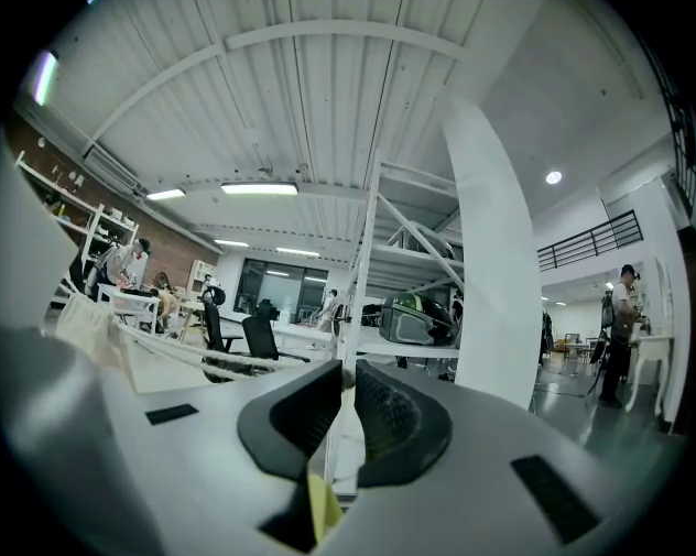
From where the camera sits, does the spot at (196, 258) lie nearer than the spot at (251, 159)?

No

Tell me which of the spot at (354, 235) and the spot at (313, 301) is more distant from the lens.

The spot at (313, 301)

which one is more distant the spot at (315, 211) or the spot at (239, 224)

The spot at (239, 224)

